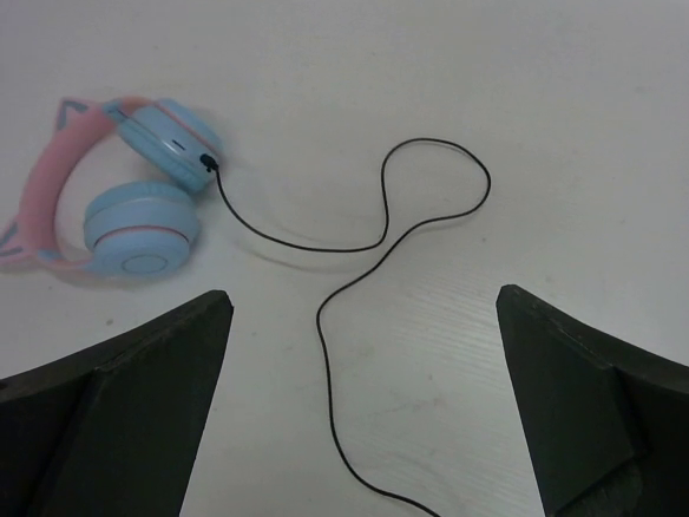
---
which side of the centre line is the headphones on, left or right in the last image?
left
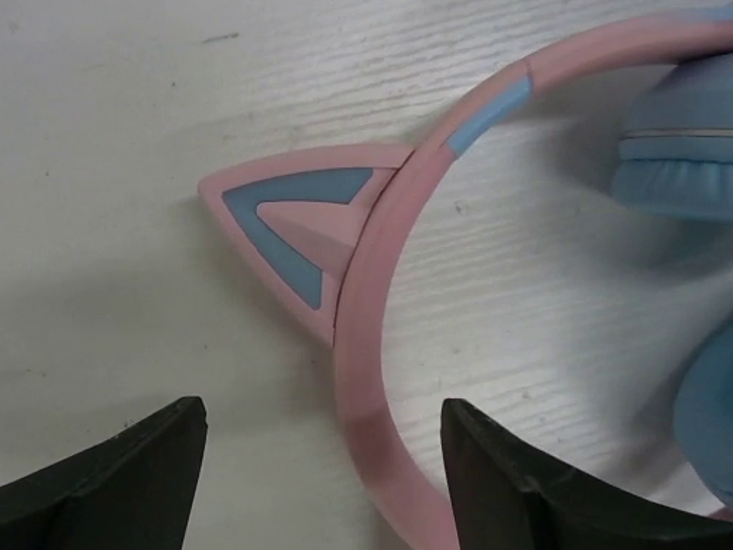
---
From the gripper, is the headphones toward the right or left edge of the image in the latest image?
right
